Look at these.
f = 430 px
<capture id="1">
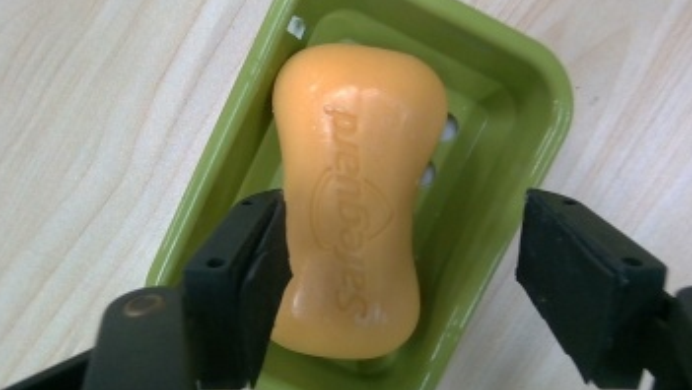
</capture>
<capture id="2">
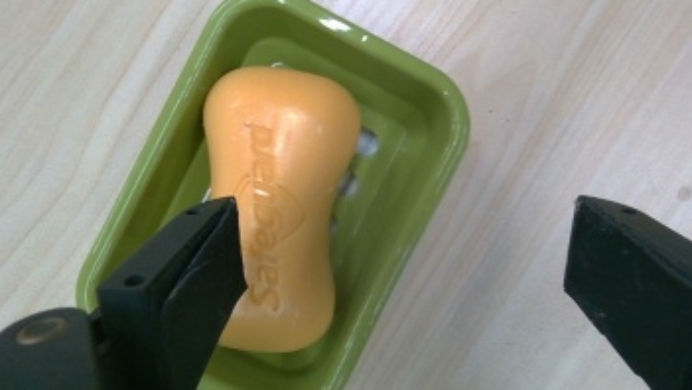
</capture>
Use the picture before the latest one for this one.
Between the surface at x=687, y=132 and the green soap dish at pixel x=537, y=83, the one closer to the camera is the green soap dish at pixel x=537, y=83.
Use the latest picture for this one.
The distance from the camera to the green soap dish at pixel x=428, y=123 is 153 millimetres.
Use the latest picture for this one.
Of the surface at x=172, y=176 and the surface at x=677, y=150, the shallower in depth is the surface at x=172, y=176.
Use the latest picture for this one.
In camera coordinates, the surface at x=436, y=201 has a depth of 140 millimetres.
